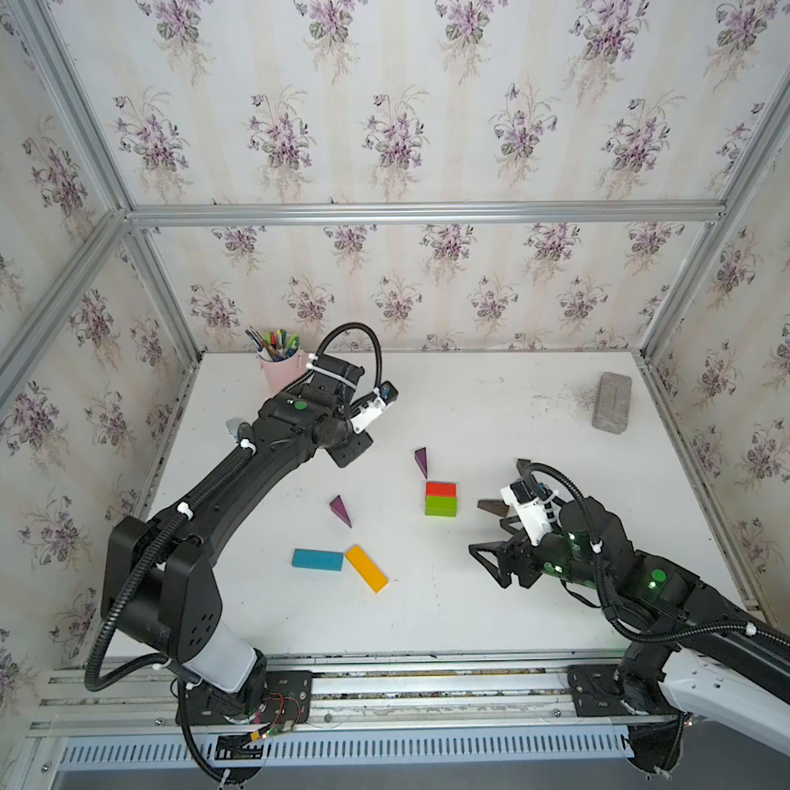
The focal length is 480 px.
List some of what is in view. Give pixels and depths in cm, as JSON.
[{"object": "green rectangular block", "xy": [434, 505], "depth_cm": 93.9}, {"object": "purple triangle block", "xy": [337, 505], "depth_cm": 93.1}, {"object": "colourful pens bundle", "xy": [280, 345], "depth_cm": 109.1}, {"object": "teal rectangular block", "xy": [332, 561], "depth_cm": 88.5}, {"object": "grey rectangular stone block", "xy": [611, 406], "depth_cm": 108.5}, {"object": "yellow rectangular block", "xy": [367, 569], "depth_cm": 88.0}]
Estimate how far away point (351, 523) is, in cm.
92.7
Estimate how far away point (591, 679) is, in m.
0.75
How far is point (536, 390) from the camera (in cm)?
116.0
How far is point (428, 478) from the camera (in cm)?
99.3
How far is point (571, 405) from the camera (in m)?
1.13
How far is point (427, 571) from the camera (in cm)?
87.4
